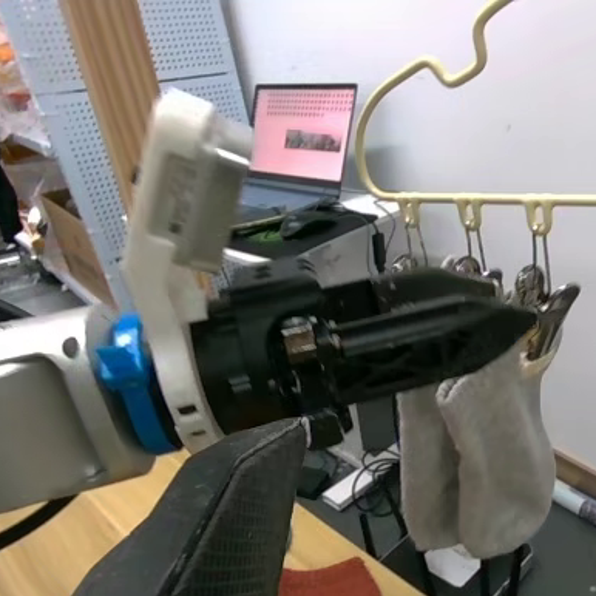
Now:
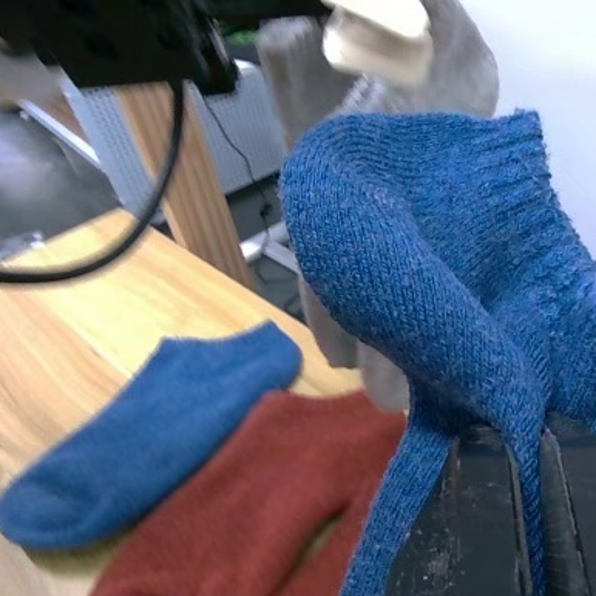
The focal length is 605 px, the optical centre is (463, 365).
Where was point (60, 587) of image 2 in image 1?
out of view
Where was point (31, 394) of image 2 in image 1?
[48, 564]
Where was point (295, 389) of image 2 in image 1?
[284, 561]
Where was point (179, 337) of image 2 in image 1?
hidden
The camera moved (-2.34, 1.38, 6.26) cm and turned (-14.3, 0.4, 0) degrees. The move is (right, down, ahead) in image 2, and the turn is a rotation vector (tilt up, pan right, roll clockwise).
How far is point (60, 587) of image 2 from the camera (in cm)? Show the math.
Match in image 1: out of view, so can't triangulate
Estimated depth ~ 27.2 cm
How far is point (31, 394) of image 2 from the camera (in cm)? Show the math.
Match in image 1: (48, 564)
Lens distortion: too large to triangulate
Estimated depth ~ 35.7 cm
